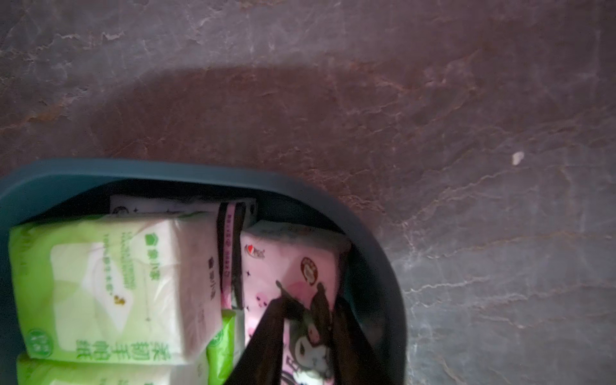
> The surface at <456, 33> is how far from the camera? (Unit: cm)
The camera is 12 cm from the surface at <456, 33>.
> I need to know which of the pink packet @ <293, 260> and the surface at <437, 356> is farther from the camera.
The surface at <437, 356> is further away.
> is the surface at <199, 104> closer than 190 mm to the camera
yes
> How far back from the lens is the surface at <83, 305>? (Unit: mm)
That's 82 mm.
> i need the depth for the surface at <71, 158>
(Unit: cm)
It's about 15 cm away.
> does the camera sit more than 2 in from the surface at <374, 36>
yes
